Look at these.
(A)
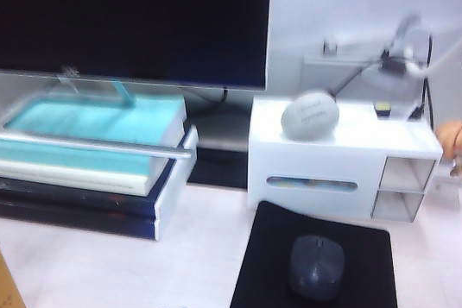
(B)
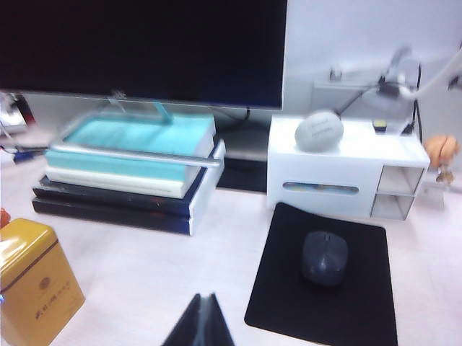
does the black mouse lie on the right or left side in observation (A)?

Right

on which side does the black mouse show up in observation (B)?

Right

